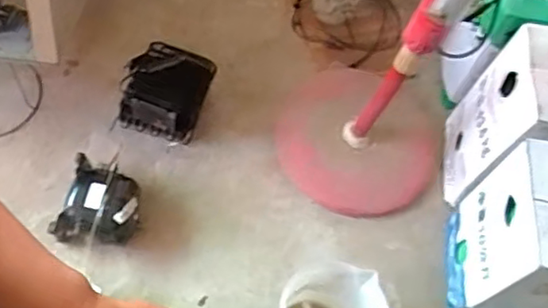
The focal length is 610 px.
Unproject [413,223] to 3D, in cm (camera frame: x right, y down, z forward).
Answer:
(31.6, 15.6, 150.5)

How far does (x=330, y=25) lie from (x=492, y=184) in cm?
63.9

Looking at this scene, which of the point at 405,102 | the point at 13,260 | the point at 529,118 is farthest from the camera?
the point at 405,102

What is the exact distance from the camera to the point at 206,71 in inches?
57.16

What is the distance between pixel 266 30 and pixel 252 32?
0.133ft

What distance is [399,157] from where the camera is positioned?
1601mm

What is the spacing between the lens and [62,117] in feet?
4.979

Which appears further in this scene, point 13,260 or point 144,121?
point 144,121

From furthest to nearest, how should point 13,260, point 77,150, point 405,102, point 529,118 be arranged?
point 405,102 → point 77,150 → point 529,118 → point 13,260

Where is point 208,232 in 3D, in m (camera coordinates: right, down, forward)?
(-0.159, 0.183, 1.466)

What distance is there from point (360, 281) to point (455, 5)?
53.9 cm

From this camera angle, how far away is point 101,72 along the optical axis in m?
1.598

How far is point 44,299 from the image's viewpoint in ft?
1.248

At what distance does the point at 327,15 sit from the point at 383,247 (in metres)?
0.633

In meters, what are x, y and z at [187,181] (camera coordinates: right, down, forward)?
(-0.217, 0.065, 1.507)

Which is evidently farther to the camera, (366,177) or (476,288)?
(366,177)

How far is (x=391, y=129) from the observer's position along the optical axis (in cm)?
163.5

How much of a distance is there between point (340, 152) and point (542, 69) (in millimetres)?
497

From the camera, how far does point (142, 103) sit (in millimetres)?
1447

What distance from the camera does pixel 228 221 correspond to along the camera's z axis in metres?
1.480

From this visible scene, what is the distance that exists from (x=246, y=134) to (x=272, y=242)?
289 millimetres

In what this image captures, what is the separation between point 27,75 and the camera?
152.7 centimetres

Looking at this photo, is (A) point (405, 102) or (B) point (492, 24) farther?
(A) point (405, 102)
